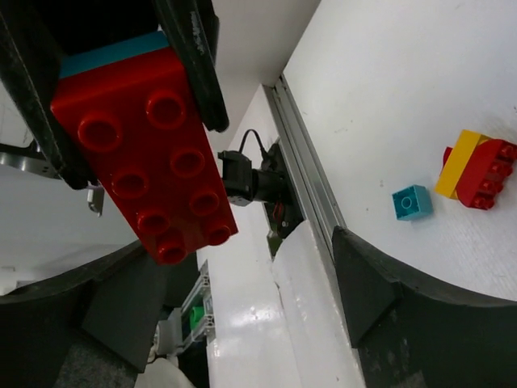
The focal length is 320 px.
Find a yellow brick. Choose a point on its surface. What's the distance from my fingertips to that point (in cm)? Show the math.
Where the fingertips would meet: at (253, 232), depth ≈ 14.9 cm
Yellow brick: at (469, 139), depth ≈ 28.4 cm
Ahead = object depth − fingertip depth = 28.4 − 14.9 = 13.5 cm
Right of the fingertips ≈ 19.1 cm
Down from the fingertips ≈ -6.6 cm
Straight-line distance = √(ahead² + right² + down²) = √(13.5² + 19.1² + (-6.6)²) = 24.3 cm
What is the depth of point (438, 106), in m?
0.350
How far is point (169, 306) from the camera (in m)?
1.139
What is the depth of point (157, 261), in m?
0.109
